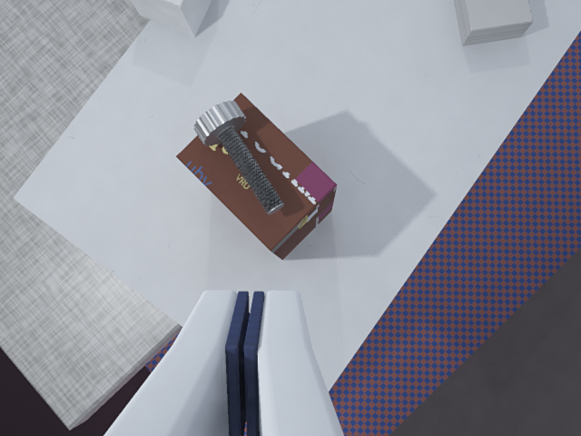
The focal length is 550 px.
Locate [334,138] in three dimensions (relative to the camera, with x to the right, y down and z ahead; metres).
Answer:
(0.030, -0.054, 0.374)

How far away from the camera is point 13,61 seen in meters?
0.391

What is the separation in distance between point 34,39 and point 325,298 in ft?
0.899

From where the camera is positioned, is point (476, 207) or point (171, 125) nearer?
point (171, 125)

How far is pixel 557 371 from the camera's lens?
0.724 m

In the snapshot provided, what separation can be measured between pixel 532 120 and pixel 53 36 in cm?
96.6

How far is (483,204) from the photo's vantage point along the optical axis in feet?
3.566

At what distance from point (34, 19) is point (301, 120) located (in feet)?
0.673

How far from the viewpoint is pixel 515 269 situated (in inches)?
42.09

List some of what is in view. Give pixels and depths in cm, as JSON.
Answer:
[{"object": "box", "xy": [280, 171], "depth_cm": 27.4}, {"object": "block", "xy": [492, 20], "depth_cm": 35.5}, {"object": "bolt", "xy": [224, 132], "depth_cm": 26.1}]

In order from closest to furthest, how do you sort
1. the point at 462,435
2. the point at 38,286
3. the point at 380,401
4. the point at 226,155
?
the point at 226,155, the point at 38,286, the point at 462,435, the point at 380,401

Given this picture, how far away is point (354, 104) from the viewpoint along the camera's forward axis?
37.6 cm

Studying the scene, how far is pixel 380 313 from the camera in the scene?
358 mm

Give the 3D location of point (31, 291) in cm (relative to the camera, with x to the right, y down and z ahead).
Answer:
(-17.4, 4.9, 37.1)

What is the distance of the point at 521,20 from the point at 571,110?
0.858m

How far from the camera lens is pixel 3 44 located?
0.393 metres

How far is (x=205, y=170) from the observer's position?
0.276 meters

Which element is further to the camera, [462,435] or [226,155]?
[462,435]
